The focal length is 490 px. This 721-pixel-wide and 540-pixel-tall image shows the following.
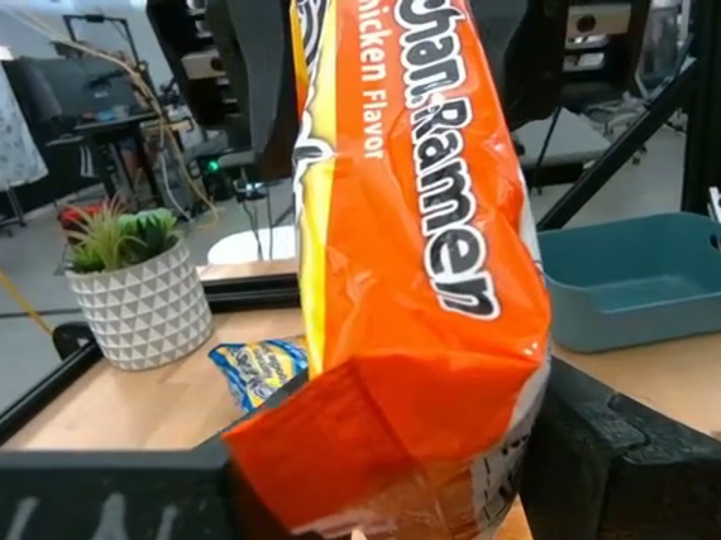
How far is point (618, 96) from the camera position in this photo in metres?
0.176

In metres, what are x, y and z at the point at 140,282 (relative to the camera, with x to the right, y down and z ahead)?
(-0.236, 0.014, 0.537)

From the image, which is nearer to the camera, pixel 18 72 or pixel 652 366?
pixel 652 366

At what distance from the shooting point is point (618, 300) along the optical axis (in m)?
0.512

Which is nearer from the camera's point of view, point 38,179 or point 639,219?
point 639,219

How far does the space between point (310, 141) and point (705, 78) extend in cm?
54.0

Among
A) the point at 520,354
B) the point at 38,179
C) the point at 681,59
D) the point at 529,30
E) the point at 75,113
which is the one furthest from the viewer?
the point at 38,179

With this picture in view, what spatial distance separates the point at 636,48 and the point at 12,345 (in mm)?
3390

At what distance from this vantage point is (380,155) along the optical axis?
0.077m

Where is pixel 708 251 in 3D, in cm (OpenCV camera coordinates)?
(35.5, -1.9, 47.2)

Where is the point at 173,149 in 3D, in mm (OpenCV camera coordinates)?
(-1716, -1114, 4600)

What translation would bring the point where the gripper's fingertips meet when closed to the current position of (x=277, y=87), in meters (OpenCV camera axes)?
(-0.041, -0.073, 0.035)

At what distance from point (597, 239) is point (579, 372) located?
19.76 inches

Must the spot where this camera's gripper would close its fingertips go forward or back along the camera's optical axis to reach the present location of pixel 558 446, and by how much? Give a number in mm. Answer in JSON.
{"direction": "back", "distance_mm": 36}

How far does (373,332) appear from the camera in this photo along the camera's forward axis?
0.062m

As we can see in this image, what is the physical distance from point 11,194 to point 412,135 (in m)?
6.851

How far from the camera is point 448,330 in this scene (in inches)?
2.41

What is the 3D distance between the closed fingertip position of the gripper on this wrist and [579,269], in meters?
0.486

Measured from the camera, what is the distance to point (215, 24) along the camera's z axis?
6.76 inches

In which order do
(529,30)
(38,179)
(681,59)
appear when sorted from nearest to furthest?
(529,30)
(681,59)
(38,179)

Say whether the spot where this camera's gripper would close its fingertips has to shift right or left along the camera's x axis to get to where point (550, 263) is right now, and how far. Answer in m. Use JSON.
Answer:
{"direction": "right", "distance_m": 0.196}

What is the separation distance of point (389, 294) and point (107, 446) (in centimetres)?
48.6

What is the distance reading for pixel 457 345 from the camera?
60 millimetres

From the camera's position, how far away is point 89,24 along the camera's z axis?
4.724 meters

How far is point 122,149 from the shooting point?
4380 mm

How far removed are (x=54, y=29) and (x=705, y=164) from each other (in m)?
5.757
